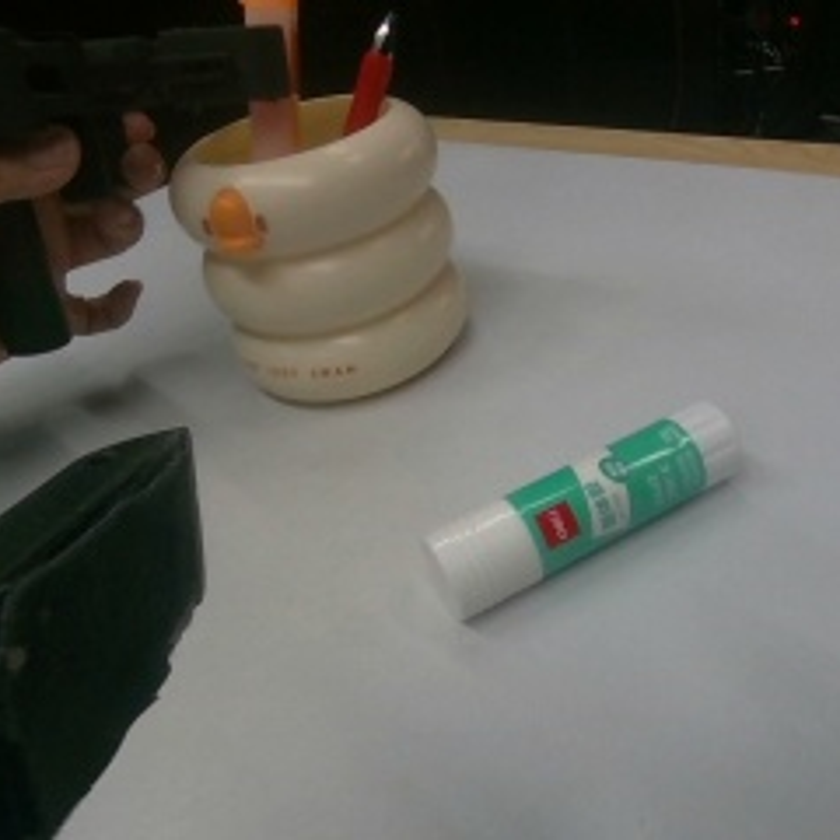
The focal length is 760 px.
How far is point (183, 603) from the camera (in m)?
0.081
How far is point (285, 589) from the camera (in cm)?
23.5
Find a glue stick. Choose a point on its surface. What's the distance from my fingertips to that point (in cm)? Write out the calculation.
Where the fingertips would meet: pixel (538, 463), depth ≈ 11.2 cm
Glue stick: pixel (582, 505), depth ≈ 20.9 cm
Ahead = object depth − fingertip depth = 20.9 − 11.2 = 9.7 cm
Right of the fingertips ≈ 2.0 cm
Down from the fingertips ≈ 1.7 cm
Straight-line distance = √(ahead² + right² + down²) = √(9.7² + 2.0² + 1.7²) = 10.0 cm
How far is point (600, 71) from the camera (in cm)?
151.0
